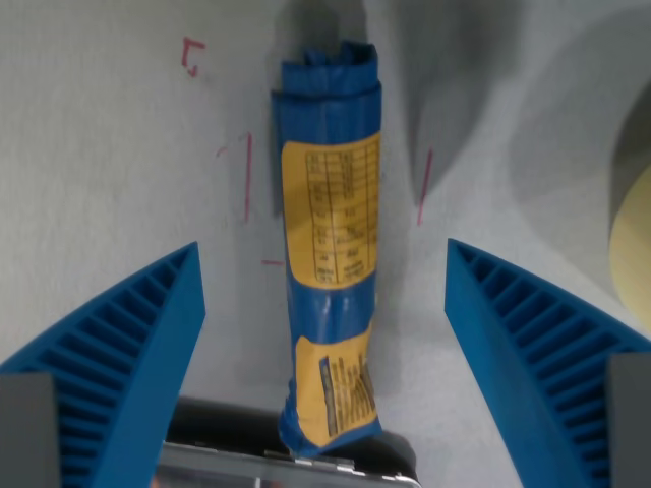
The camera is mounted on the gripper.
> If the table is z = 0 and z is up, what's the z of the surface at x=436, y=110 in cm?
0.0 cm
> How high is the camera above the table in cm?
21.7 cm
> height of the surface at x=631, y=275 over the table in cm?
1.7 cm
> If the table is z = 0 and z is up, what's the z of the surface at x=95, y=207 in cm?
0.0 cm
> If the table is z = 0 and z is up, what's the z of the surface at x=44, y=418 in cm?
14.6 cm
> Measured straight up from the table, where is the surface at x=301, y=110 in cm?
3.3 cm
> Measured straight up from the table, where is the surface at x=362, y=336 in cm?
3.1 cm
